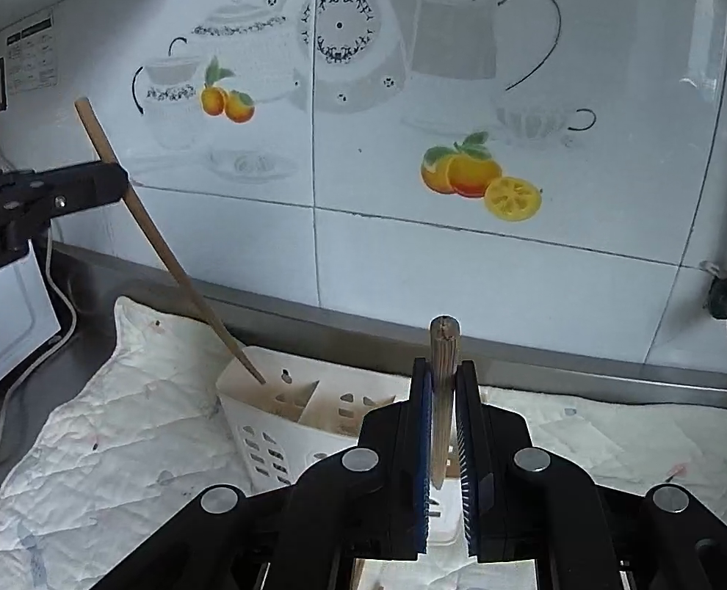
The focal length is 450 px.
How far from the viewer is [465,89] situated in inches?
12.26

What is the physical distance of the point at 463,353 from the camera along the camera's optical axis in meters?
0.409

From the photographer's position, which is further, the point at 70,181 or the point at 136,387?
the point at 136,387

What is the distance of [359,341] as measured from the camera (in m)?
0.440

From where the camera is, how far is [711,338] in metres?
0.332

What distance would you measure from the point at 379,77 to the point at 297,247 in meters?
0.184

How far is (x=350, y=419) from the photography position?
35.7cm

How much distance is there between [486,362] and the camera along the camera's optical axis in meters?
0.405

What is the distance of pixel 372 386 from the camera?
346 millimetres

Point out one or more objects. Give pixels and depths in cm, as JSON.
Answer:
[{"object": "quilted cloth", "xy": [94, 466], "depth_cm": 40.4}]

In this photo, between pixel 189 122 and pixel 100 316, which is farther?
pixel 100 316

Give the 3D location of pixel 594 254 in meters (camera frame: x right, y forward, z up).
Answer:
(0.190, 0.339, 0.032)

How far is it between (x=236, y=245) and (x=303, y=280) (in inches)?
3.34

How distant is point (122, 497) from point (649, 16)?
0.622 meters

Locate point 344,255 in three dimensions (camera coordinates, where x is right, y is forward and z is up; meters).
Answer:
(-0.018, 0.427, 0.037)

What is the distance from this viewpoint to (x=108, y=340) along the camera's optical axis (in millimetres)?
606

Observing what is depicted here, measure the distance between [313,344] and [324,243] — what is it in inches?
4.12

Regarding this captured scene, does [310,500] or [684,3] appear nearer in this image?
[310,500]
